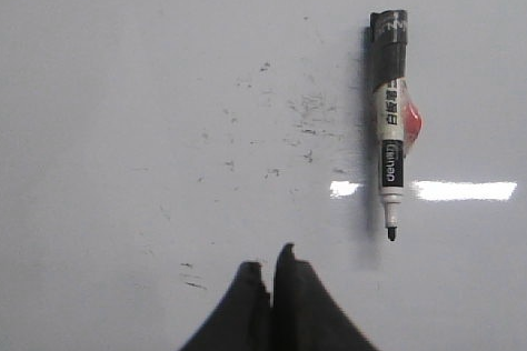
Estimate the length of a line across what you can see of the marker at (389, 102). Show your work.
Actual size ≈ 13.6 cm
Edge pixels: (388, 11), (393, 239)
Size in pixels = √((393 - 388)² + (239 - 11)²) = 228 px
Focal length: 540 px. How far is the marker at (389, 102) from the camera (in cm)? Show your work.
Distance from the camera = focal length × actual size / size in pixels = 540 × 13.6 / 228 = 32.2 cm
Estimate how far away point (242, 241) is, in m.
0.34
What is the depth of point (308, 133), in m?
0.34
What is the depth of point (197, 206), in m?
0.34
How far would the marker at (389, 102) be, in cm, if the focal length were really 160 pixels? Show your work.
Distance from the camera = focal length × actual size / size in pixels = 160 × 13.6 / 228 = 9.5 cm
